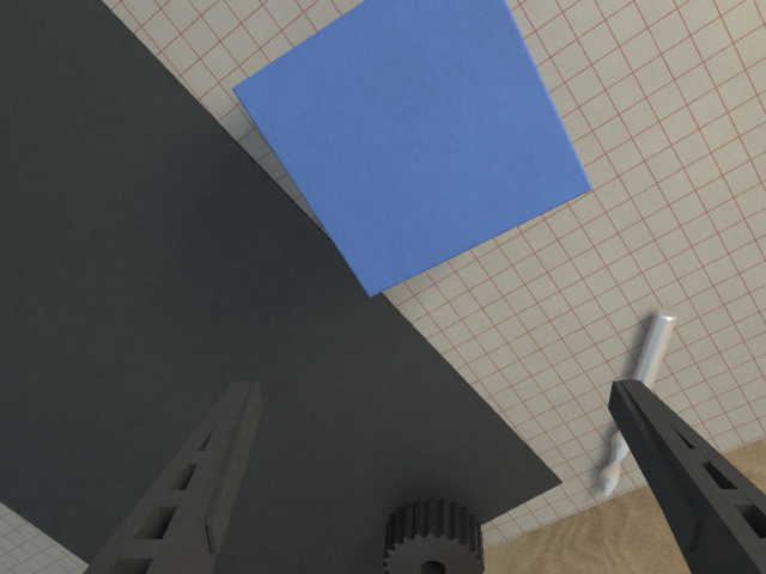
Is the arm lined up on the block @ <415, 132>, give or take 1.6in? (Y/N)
N.
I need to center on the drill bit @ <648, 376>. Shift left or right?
Right.
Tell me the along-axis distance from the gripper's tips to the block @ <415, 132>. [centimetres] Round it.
2cm.
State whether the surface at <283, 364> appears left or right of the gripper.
Left.
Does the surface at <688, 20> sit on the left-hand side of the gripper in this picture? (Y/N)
N.
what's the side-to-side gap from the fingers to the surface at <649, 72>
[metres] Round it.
Right by 0.06m.
